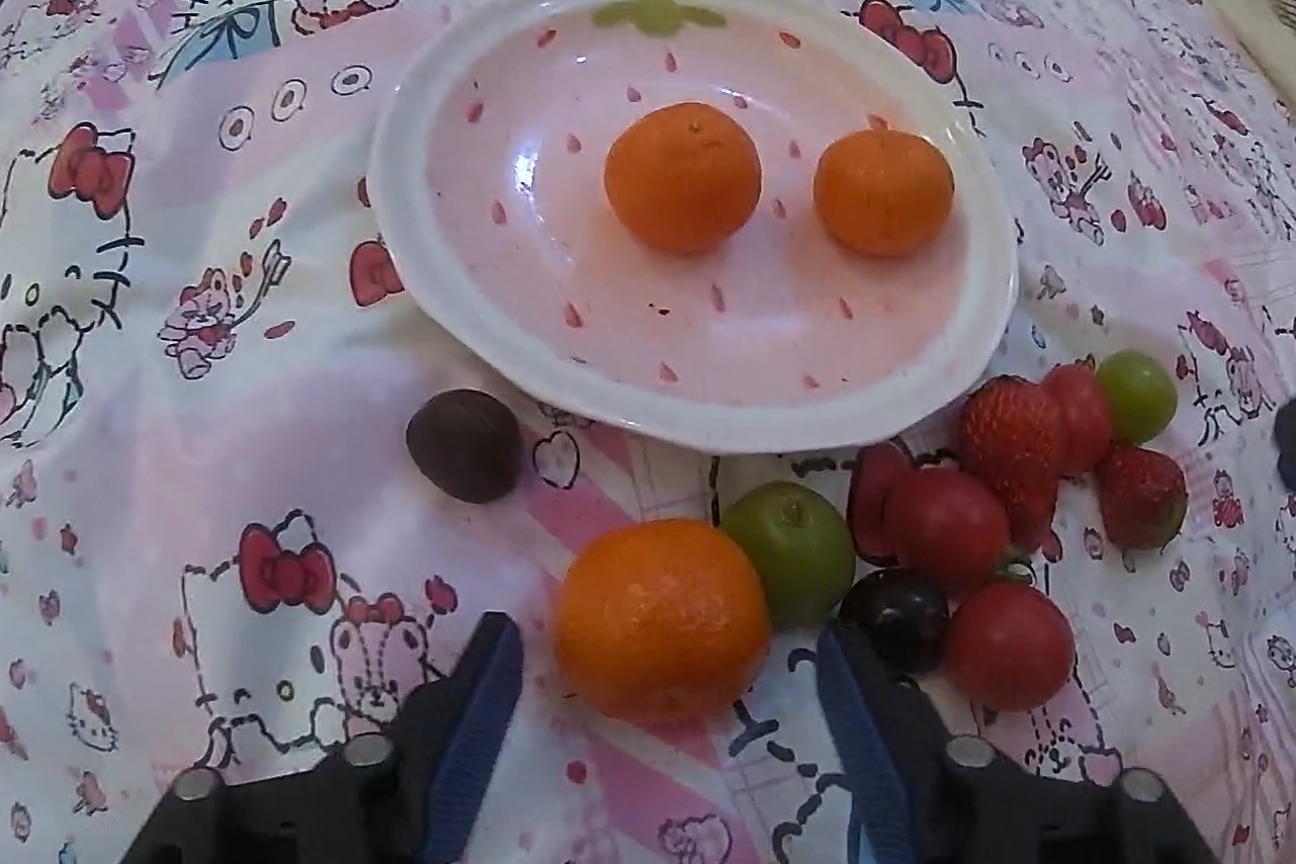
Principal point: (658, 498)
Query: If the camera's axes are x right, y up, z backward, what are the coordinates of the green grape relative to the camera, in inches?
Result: (6.0, 0.9, -6.2)
